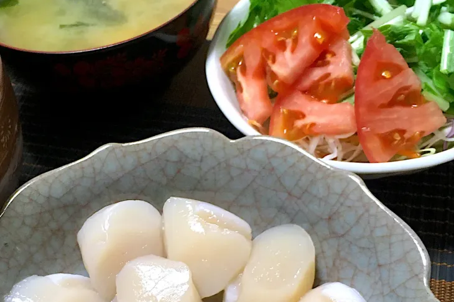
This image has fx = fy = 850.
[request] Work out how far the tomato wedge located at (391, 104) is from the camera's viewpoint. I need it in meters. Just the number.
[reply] 0.343
